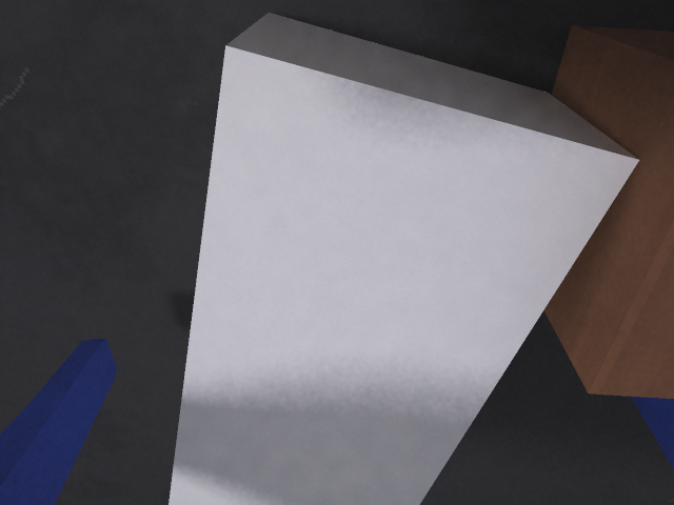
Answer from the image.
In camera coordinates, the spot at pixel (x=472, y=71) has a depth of 0.073 meters.
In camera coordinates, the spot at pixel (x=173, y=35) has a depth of 0.072 meters.
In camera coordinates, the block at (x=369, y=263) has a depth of 0.059 meters.
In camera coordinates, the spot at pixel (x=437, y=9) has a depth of 0.069 meters.
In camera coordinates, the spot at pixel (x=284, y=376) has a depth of 0.070 meters.
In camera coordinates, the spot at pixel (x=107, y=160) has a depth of 0.083 meters.
